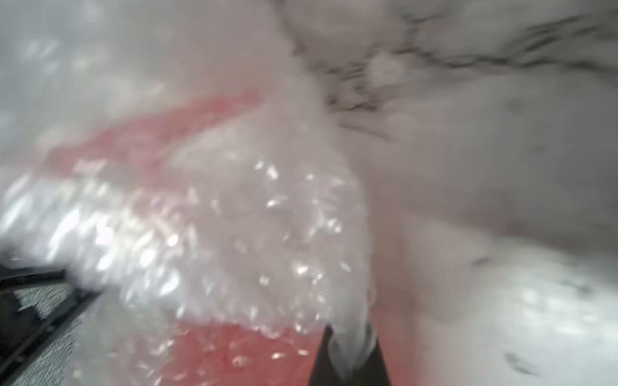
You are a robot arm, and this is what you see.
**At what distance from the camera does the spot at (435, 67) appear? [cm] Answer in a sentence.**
The spot at (435, 67) lies at roughly 9.1 cm from the camera.

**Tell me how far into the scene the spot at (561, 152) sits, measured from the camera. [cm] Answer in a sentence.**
The spot at (561, 152) has a depth from the camera of 7.6 cm.

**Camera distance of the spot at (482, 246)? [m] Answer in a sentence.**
The spot at (482, 246) sits 0.100 m from the camera.

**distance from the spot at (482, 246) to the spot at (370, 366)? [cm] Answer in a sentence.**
In the real scene, the spot at (482, 246) and the spot at (370, 366) are separated by 4.4 cm, point to point.

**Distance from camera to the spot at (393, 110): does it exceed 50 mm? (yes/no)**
yes

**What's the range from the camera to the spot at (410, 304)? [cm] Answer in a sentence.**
Seen from the camera, the spot at (410, 304) lies at a depth of 13.1 cm.

